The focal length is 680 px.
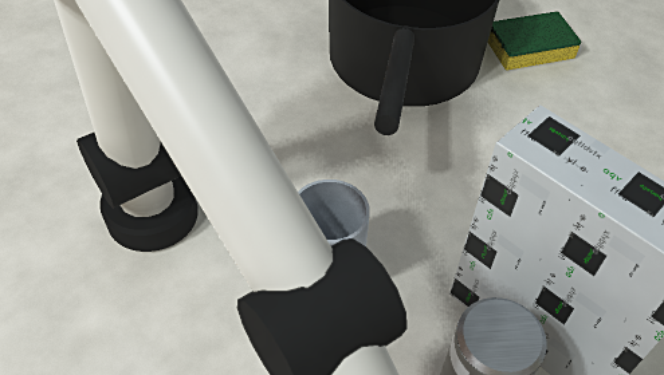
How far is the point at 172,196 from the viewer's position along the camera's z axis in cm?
66.2

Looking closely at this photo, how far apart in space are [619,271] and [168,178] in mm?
388

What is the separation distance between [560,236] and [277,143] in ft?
1.215

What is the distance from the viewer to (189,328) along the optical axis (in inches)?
24.27

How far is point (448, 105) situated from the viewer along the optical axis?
0.807 meters

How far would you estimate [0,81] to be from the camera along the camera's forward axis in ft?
2.675

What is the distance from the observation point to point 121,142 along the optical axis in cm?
55.7

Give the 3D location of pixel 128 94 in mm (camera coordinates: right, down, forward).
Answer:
(-149, -68, 508)

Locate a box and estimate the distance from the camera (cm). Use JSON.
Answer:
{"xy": [588, 251], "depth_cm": 46.7}

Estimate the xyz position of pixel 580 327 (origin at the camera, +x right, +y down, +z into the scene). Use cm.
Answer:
(19.6, 11.1, 52.2)

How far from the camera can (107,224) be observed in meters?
0.650

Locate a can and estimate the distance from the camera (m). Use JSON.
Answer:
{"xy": [488, 364], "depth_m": 0.467}

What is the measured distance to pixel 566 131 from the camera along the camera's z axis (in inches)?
19.01

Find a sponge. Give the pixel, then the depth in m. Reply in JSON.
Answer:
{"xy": [533, 40], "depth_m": 0.843}

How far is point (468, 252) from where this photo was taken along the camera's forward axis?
1.894 ft
